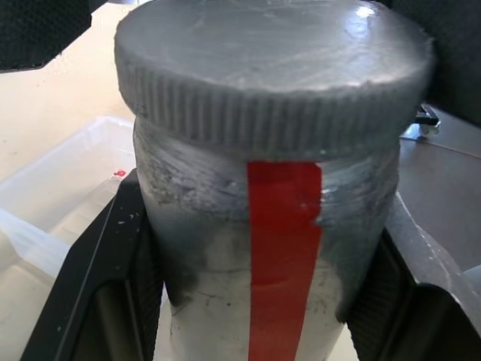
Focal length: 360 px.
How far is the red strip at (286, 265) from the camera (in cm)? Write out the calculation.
True size ≈ 1.0 cm
Opposite edges: (251, 265), (315, 265)
Size in the image = 315 - 251 = 64 px
Depth = focal length · true size / size in the image = 360 · 1.0 / 64 = 5.6 cm
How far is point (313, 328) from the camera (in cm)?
6.8
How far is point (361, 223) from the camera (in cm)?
5.7
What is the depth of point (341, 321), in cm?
7.3
